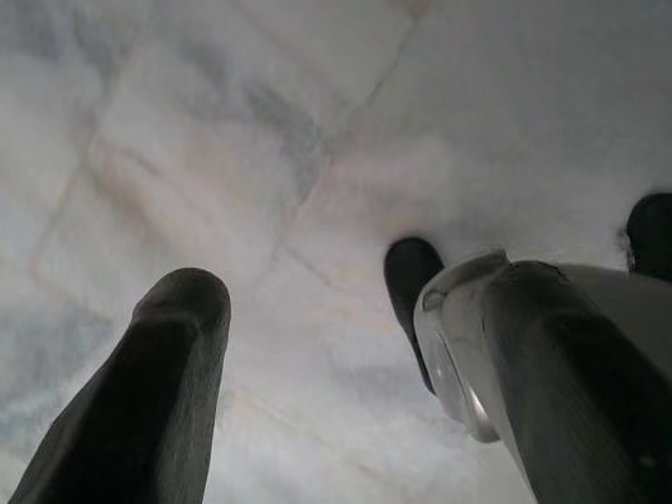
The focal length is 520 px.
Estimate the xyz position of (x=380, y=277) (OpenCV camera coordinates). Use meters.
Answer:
(0.052, 0.030, 0.608)

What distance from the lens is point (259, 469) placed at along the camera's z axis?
645 millimetres

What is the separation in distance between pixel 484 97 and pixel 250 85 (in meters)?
0.263

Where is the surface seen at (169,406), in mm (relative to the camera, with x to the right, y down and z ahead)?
(-20, 19, 63)

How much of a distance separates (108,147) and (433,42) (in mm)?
400

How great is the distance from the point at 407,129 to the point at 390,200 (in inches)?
3.18

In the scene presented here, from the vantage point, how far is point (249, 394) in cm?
63.7

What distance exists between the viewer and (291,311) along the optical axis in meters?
0.621

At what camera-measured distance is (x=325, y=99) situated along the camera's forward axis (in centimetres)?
59.5

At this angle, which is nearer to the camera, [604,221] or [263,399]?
[604,221]

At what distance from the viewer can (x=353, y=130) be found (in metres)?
0.595

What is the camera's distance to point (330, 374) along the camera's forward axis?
62.5 centimetres

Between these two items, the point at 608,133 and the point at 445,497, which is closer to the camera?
the point at 608,133

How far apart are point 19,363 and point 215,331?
2.331 feet

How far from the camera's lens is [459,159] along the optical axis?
0.588m

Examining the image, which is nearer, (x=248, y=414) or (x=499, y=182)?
(x=499, y=182)

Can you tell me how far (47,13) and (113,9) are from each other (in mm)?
82

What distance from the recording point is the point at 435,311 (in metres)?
0.313

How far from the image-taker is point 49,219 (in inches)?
25.15

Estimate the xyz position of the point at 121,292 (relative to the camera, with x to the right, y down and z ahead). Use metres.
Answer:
(-0.267, 0.051, 0.639)

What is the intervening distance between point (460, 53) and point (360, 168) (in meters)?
0.165
